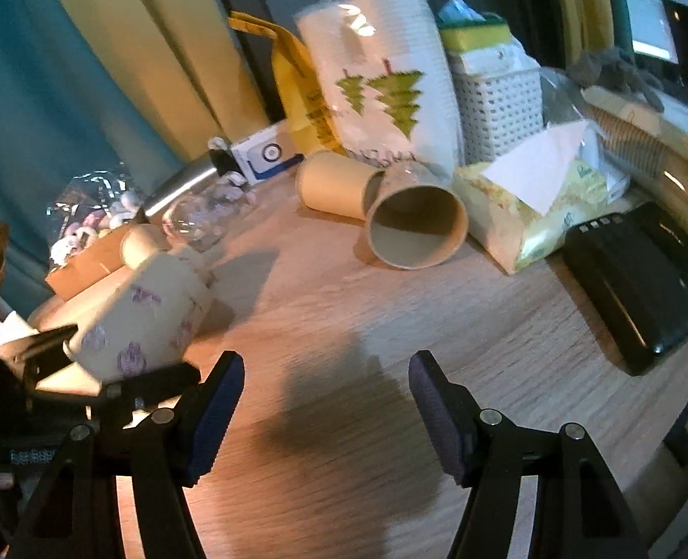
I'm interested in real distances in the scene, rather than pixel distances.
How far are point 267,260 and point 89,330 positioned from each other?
0.650ft

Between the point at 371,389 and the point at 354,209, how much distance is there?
169 mm

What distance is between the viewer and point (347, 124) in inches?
11.47

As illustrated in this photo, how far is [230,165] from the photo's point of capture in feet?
1.48

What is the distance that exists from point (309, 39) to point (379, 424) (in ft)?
1.12

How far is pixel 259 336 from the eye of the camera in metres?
0.24

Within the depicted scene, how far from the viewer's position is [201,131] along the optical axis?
433mm

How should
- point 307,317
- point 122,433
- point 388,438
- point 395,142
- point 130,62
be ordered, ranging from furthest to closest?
point 130,62 > point 395,142 > point 307,317 > point 388,438 > point 122,433

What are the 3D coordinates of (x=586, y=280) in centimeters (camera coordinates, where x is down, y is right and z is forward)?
(0.2, 16.9, 16.6)

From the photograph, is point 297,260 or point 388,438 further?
point 297,260

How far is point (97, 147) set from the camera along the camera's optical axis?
1.348 feet

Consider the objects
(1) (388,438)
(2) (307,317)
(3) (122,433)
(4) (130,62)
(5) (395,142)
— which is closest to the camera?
(3) (122,433)

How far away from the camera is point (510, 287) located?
200 mm

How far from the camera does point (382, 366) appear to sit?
0.630 feet

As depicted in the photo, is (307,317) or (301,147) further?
(301,147)

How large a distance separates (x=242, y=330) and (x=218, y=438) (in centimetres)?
17.5

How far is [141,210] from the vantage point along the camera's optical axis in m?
0.43

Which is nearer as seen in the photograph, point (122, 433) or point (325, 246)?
point (122, 433)

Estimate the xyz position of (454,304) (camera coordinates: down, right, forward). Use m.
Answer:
(0.018, 0.078, 0.207)

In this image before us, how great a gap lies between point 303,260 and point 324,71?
0.644 feet

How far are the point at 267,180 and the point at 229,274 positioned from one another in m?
0.23

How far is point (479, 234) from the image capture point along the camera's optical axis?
0.748 ft

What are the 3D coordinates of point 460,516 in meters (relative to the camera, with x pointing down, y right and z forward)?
(0.118, 0.060, 0.113)
